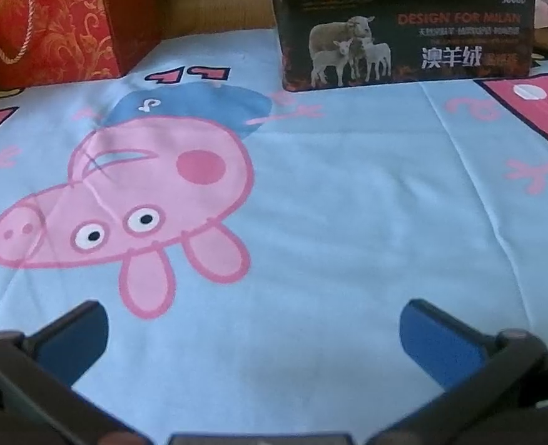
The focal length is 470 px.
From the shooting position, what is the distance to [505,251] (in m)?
0.194

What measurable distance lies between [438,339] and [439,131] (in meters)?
0.186

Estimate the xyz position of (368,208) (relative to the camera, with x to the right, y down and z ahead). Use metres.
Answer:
(0.046, -0.007, 0.224)

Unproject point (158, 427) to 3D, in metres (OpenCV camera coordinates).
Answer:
(-0.041, 0.074, 0.152)

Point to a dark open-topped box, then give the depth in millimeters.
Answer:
(402, 19), 292 millimeters

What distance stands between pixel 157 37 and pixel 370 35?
0.822 feet

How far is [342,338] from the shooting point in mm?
173

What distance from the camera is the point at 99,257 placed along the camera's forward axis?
21.8 centimetres

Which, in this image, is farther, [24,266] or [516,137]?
[516,137]

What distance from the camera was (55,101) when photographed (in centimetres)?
36.6

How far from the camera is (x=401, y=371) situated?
6.28 inches

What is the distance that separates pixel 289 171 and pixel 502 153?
0.125 meters

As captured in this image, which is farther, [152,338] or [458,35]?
[458,35]

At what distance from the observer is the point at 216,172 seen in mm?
259

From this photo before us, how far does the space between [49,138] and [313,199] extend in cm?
21.2

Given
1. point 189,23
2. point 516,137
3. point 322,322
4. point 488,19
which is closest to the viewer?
point 322,322

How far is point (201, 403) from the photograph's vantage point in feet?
0.519

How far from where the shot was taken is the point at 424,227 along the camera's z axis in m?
0.211
